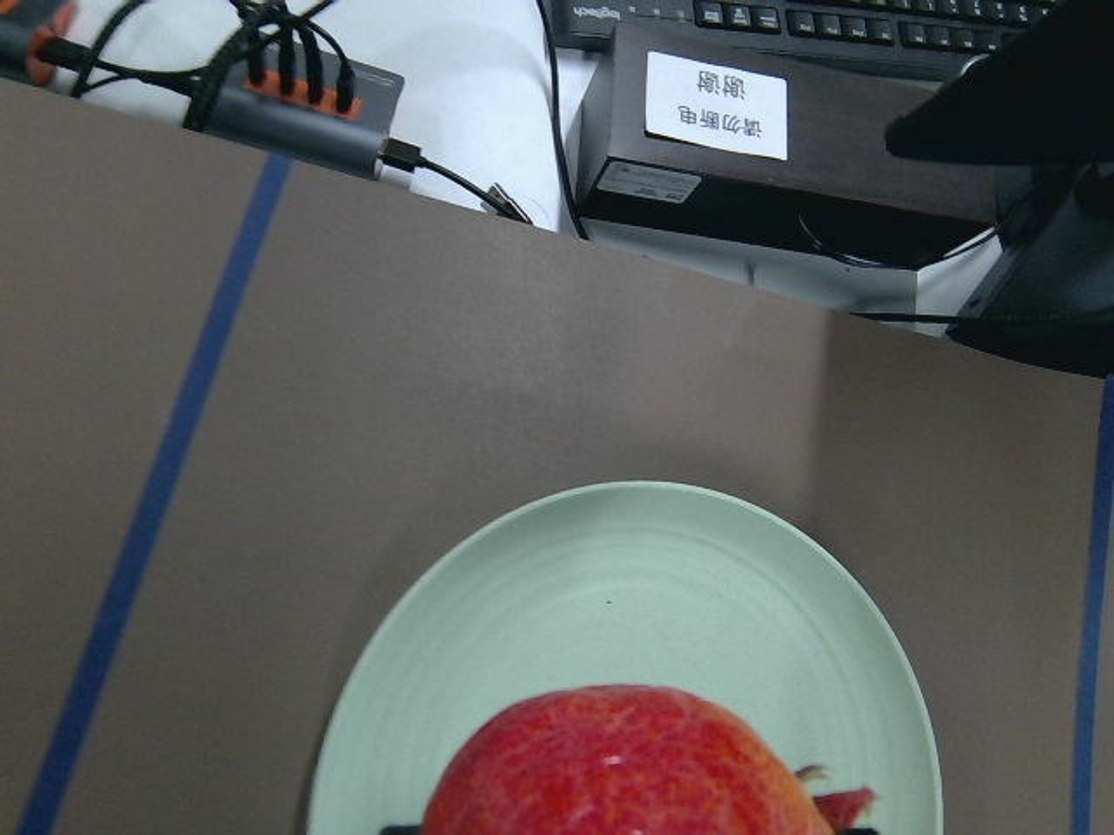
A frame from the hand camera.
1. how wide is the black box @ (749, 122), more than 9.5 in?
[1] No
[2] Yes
[1] No
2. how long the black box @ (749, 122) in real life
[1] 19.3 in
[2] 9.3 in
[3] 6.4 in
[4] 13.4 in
[2] 9.3 in
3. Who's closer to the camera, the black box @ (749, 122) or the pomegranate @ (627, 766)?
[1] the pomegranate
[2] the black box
[1] the pomegranate
